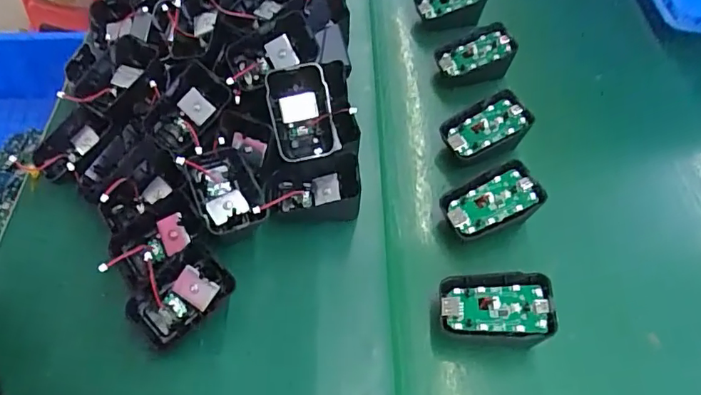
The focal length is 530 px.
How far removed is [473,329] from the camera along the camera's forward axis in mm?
346

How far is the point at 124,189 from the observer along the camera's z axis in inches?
15.17

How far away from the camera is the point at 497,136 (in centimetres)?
43.9

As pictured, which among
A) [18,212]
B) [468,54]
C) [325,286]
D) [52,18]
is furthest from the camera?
[52,18]

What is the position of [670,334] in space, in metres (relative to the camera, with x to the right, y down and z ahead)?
(0.216, 0.092, 0.375)

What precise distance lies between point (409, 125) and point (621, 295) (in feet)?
0.69

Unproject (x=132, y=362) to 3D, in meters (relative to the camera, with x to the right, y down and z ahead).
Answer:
(-0.139, 0.105, 0.330)

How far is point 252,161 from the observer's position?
0.40 meters

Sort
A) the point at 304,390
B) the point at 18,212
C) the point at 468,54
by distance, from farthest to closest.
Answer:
the point at 468,54 → the point at 18,212 → the point at 304,390

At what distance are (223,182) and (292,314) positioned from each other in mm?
111

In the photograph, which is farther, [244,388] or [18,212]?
[18,212]

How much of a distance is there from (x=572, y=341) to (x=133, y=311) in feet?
0.97

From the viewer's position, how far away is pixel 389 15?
0.56 metres

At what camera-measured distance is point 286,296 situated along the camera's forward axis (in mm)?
359

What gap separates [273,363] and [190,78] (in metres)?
0.23

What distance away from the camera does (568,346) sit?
0.37 meters

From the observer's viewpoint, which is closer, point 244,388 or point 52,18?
point 244,388

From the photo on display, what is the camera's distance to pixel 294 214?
386 mm

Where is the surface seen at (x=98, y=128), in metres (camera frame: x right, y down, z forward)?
(-0.202, -0.055, 0.409)

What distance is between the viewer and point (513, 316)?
345 millimetres

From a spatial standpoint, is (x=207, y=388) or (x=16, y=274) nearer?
(x=207, y=388)

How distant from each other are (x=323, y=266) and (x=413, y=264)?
68mm

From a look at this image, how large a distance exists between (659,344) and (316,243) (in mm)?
241
